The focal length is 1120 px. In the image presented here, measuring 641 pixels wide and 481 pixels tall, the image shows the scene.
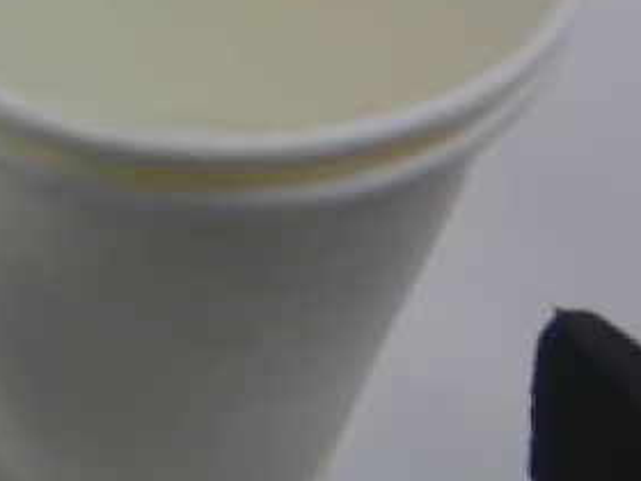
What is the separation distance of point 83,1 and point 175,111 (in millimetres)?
23

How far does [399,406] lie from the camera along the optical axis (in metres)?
0.178

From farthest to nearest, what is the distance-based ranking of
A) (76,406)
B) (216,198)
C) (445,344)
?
1. (445,344)
2. (76,406)
3. (216,198)

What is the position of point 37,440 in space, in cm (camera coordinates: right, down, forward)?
(-3.4, 2.4, 13.7)

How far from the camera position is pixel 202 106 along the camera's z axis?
0.158 metres

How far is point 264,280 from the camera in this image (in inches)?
3.96

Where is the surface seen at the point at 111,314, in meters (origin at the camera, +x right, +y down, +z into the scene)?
(-0.020, 0.007, 0.106)

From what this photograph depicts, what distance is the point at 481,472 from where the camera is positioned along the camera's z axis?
173mm

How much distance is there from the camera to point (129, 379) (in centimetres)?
11.5

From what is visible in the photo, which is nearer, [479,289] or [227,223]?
[227,223]

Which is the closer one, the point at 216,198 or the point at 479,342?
the point at 216,198

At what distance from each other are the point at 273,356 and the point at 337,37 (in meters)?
0.052

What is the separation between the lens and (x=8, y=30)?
13.3 centimetres

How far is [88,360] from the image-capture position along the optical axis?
0.114m

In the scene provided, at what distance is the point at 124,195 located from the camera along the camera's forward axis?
3.50 inches

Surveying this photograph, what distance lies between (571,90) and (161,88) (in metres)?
0.110

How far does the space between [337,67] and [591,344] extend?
54 millimetres

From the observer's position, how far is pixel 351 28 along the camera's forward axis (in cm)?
14.7

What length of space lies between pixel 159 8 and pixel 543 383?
0.068 m

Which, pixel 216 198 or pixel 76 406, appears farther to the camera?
pixel 76 406

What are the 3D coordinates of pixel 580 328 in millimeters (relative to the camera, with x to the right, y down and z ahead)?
(25, 8, 119)

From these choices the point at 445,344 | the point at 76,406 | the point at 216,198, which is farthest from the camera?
the point at 445,344
